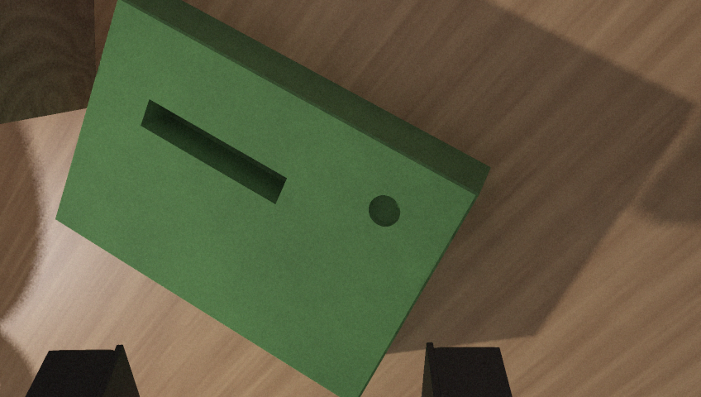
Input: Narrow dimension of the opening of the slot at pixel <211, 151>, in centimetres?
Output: 0.7 centimeters.
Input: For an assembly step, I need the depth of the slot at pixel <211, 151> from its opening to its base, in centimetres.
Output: 1.3 centimeters.
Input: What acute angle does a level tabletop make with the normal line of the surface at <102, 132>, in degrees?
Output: 90°.
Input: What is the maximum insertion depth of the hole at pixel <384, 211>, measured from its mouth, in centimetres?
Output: 0.3 centimeters.
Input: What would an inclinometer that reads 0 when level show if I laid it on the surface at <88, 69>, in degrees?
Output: 90°.
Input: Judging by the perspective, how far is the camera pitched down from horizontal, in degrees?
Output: 67°.
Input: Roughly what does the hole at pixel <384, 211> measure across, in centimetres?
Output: 0.7 centimeters.
